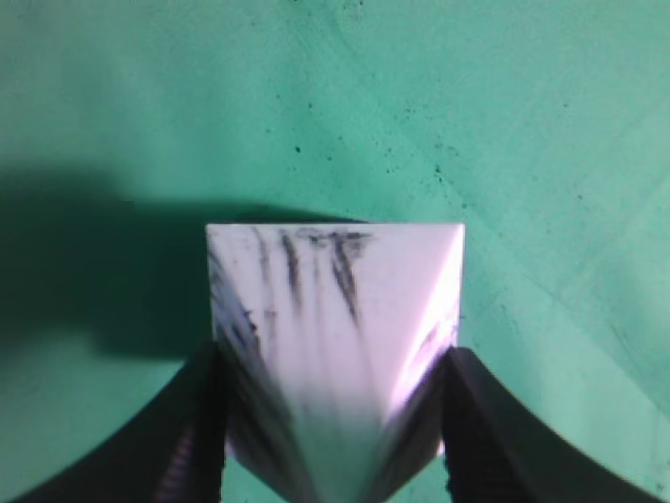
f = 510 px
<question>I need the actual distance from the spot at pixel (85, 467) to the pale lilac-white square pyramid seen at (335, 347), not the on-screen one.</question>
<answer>It's about 1.9 inches.</answer>
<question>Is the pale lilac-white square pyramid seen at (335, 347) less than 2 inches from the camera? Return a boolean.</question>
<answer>False</answer>
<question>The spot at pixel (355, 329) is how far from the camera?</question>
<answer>The spot at pixel (355, 329) sits about 4.1 inches away.</answer>
